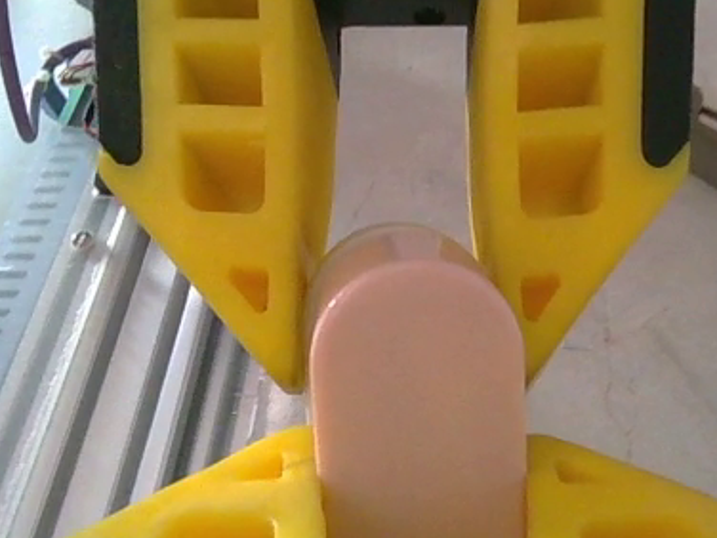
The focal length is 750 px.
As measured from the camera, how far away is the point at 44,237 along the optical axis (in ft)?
1.335

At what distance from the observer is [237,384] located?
1.116ft

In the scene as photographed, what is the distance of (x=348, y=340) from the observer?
0.247 ft

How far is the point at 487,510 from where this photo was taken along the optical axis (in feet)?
0.255

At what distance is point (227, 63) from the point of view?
9.6 centimetres

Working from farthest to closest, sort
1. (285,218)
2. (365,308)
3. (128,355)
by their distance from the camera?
(128,355) > (285,218) > (365,308)

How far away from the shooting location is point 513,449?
0.077 m

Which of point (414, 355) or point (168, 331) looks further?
point (168, 331)

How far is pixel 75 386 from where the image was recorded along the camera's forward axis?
1.164 feet

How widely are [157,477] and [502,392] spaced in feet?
0.906

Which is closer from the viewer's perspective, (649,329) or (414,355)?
(414,355)

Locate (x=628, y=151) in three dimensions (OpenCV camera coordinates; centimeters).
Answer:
(3.4, -1.5, 9.0)

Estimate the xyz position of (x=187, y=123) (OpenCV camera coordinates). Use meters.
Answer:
(-0.021, -0.018, 0.094)

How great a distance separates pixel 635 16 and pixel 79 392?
12.66 inches

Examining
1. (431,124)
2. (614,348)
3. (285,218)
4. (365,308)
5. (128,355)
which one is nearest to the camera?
(365,308)

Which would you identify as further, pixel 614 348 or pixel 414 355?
pixel 614 348

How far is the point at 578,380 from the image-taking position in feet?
1.014

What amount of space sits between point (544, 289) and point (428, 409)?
1.07 inches

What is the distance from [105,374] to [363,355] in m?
0.305

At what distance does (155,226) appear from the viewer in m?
0.096

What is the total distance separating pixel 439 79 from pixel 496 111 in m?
0.338

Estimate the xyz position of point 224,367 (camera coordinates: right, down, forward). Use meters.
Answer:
(-0.060, 0.044, 0.346)

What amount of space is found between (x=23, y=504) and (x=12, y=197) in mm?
179
